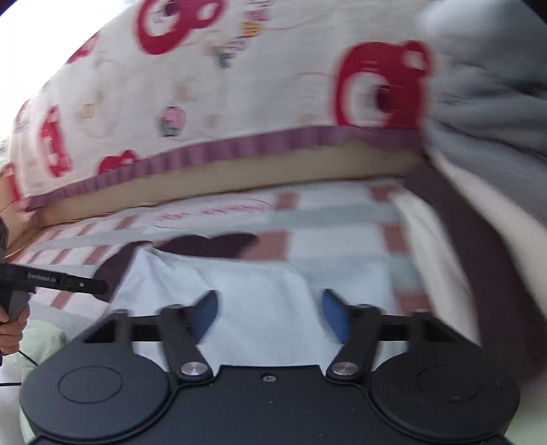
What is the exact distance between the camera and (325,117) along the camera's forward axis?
0.435 metres

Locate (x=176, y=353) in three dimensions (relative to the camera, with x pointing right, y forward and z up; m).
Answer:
(-0.026, 0.063, -0.032)

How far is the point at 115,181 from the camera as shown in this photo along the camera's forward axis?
0.584 m

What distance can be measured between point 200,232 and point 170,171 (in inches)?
7.88

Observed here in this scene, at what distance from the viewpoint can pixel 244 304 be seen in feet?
1.020

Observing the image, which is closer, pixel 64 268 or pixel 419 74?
pixel 419 74

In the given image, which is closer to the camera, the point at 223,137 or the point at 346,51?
the point at 346,51

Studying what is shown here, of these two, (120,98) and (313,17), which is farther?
(120,98)

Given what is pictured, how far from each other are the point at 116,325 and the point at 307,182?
484mm

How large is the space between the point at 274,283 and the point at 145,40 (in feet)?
1.746

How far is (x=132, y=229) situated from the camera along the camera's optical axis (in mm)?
516

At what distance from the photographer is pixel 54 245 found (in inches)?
22.04

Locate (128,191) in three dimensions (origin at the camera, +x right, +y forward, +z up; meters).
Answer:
(-0.375, 0.601, 0.119)

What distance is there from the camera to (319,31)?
0.334 metres

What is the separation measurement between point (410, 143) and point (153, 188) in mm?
591

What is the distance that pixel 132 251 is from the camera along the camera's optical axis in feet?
1.460

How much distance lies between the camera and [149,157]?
0.531m
